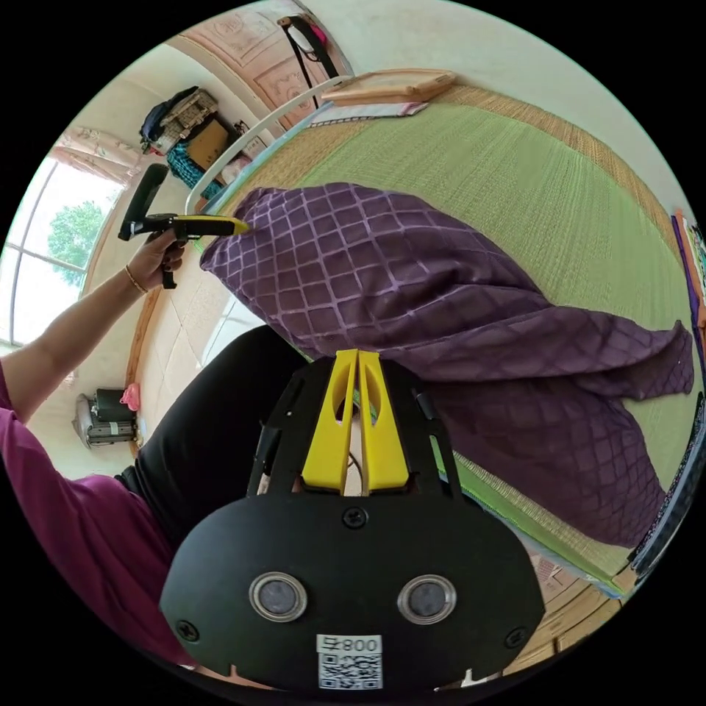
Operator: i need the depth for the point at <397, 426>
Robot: 7.6 centimeters
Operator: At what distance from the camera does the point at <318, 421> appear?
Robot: 7.7 centimeters
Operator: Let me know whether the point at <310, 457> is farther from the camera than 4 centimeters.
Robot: yes
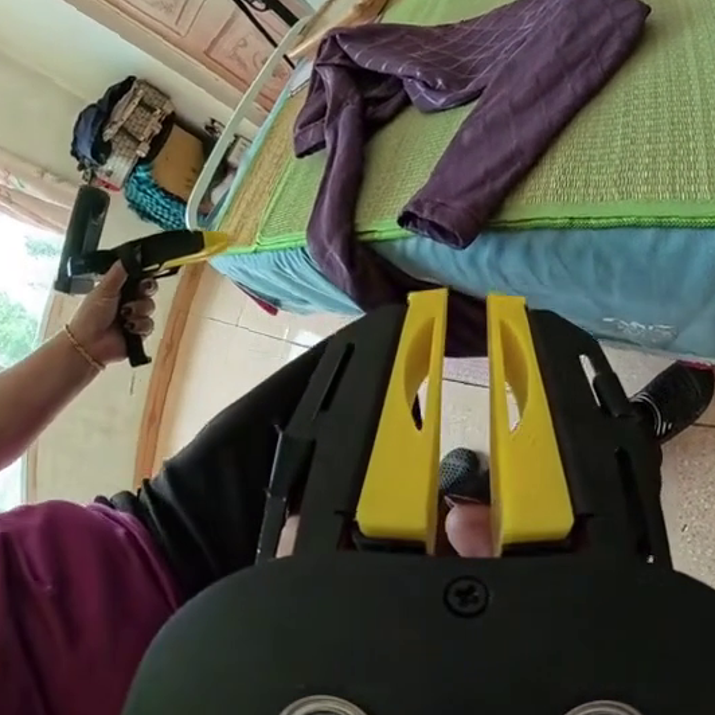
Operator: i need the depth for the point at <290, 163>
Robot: 76.3 centimeters
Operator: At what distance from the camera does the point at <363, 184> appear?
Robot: 50.2 centimeters
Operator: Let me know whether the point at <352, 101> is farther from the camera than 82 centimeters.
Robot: no
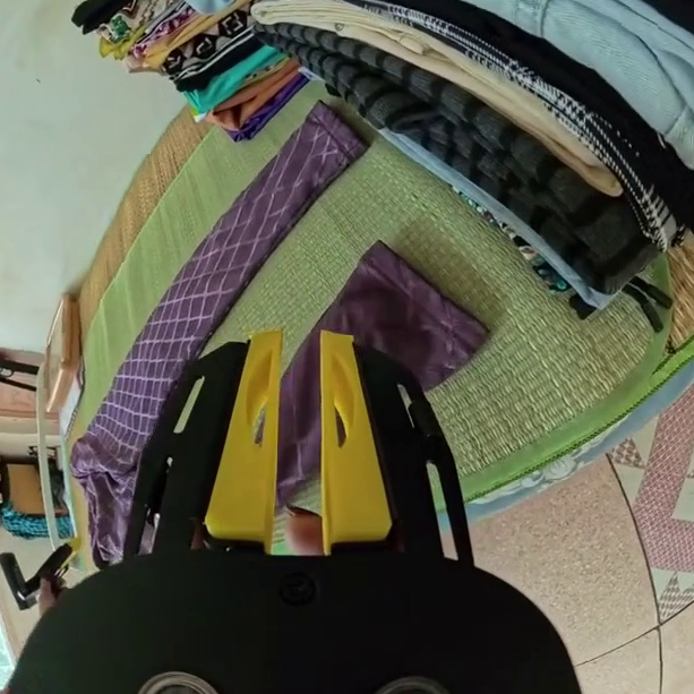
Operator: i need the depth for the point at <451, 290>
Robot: 26.8 centimeters
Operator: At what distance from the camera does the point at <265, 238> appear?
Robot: 38.5 centimeters
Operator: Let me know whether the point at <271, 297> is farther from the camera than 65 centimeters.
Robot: no
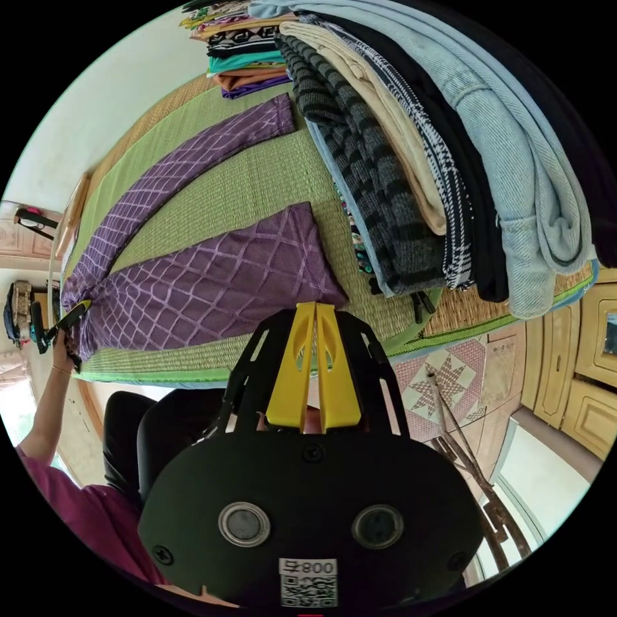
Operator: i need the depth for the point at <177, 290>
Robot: 23.6 centimeters
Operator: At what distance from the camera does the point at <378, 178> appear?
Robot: 10.5 centimeters
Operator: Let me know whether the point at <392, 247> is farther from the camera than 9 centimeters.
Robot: yes
